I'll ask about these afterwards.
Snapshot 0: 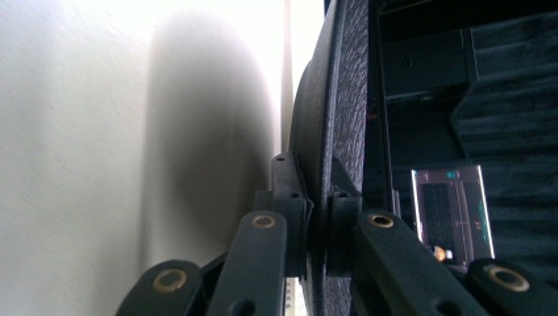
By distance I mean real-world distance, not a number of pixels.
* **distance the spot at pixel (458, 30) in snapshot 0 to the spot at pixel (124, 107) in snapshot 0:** 1699 mm
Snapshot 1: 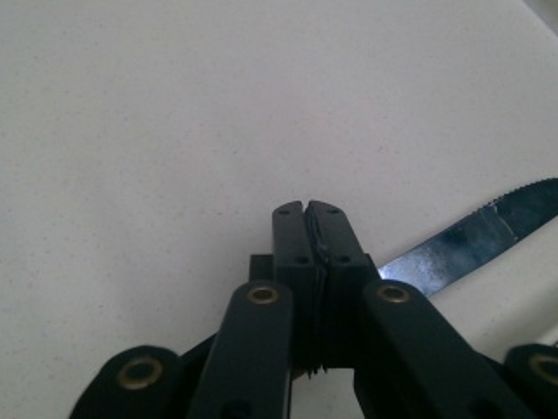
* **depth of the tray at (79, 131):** 119 mm
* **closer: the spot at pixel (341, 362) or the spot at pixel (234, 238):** the spot at pixel (341, 362)
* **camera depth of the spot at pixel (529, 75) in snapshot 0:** 1627 mm
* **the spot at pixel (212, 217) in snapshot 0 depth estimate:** 175 mm
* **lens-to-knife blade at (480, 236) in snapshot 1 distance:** 120 mm
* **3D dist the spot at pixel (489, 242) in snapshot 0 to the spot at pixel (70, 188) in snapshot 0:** 1828 mm
